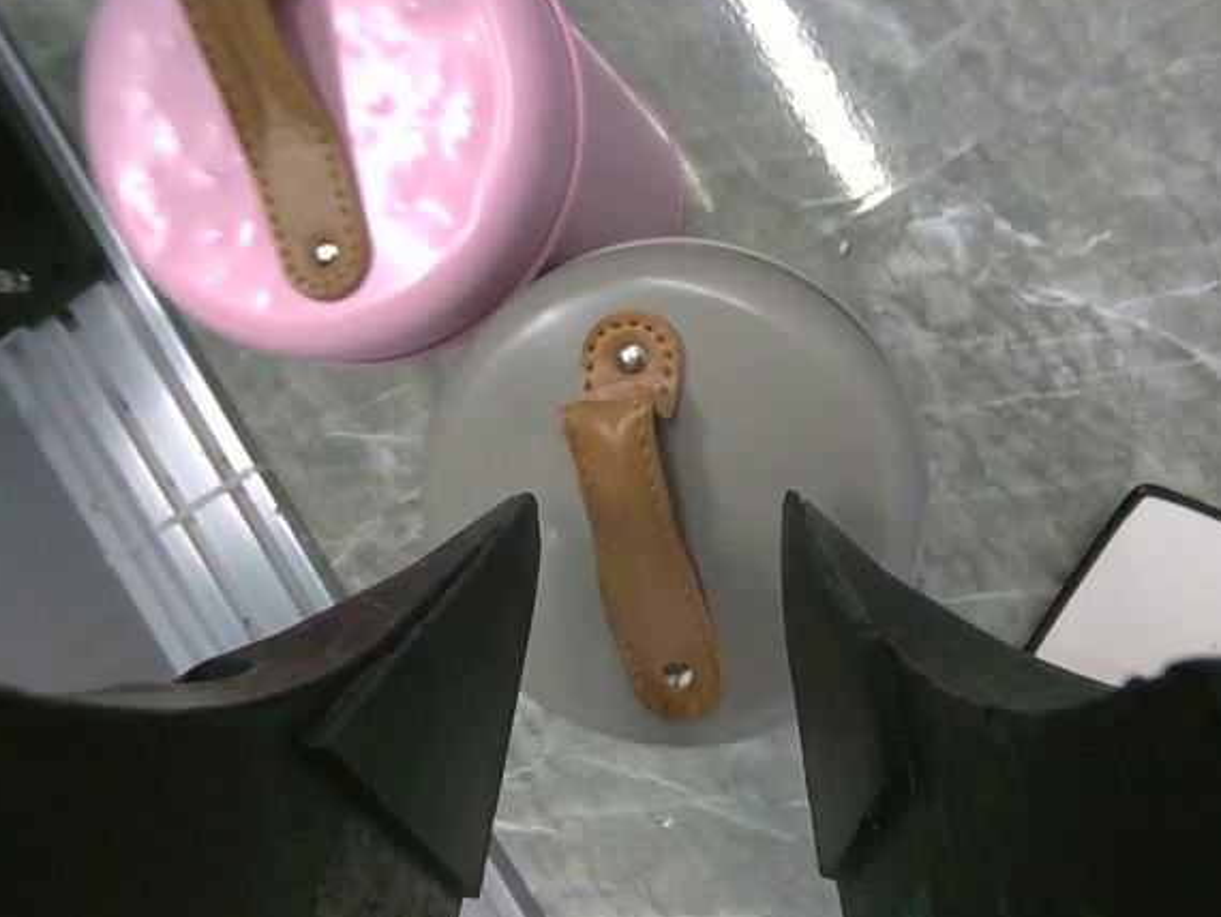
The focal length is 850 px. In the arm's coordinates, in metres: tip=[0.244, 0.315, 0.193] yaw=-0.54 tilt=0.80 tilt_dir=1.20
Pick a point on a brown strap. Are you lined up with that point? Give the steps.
Brown strap: pixel (632, 352)
Where the gripper would land if lowered straight down: (662, 509)
Error right in the picture: about -0.007 m
Error up in the picture: about 0.029 m
Picture right, in the arm's axes = (cos(yaw), sin(yaw)) = (cos(-0.54), sin(-0.54)) = (0.858, -0.514)
Picture up, in the arm's axes = (-sin(yaw), cos(yaw)) = (0.514, 0.858)
Move = error right * picture right + error up * picture up = -0.007 * (0.858, -0.514) + 0.029 * (0.514, 0.858) = (0.009, 0.028) m
Target = tip + move = (0.244, 0.315) + (0.009, 0.028) = (0.253, 0.343) m
Distance to move = sqrt(0.009^2 + 0.028^2) = 0.029 m
Lined up (within 0.02 m)? 0.029 >= 0.02, so no
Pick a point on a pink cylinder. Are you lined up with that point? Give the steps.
Pink cylinder: pixel (504, 155)
Where the gripper would land if lowered straight down: (662, 509)
Error right in the picture: about -0.034 m
Error up in the picture: about 0.067 m
Picture right, in the arm's axes = (cos(yaw), sin(yaw)) = (cos(-0.54), sin(-0.54)) = (0.858, -0.514)
Picture up, in the arm's axes = (-sin(yaw), cos(yaw)) = (0.514, 0.858)
Move = error right * picture right + error up * picture up = -0.034 * (0.858, -0.514) + 0.067 * (0.514, 0.858) = (0.005, 0.075) m
Target = tip + move = (0.244, 0.315) + (0.005, 0.075) = (0.249, 0.390) m
Distance to move = sqrt(0.005^2 + 0.075^2) = 0.075 m
Lined up (within 0.02 m)? 0.075 >= 0.02, so no
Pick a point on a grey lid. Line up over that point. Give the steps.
Grey lid: pixel (793, 406)
Where the gripper would land if lowered straight down: (662, 509)
Error right in the picture: about 0.023 m
Error up in the picture: about 0.018 m
Picture right, in the arm's axes = (cos(yaw), sin(yaw)) = (cos(-0.54), sin(-0.54)) = (0.858, -0.514)
Picture up, in the arm's axes = (-sin(yaw), cos(yaw)) = (0.514, 0.858)
Move = error right * picture right + error up * picture up = 0.023 * (0.858, -0.514) + 0.018 * (0.514, 0.858) = (0.029, 0.004) m
Target = tip + move = (0.244, 0.315) + (0.029, 0.004) = (0.273, 0.319) m
Distance to move = sqrt(0.029^2 + 0.004^2) = 0.029 m
Lined up to begin with (within 0.02 m)? 0.029 >= 0.02, so no
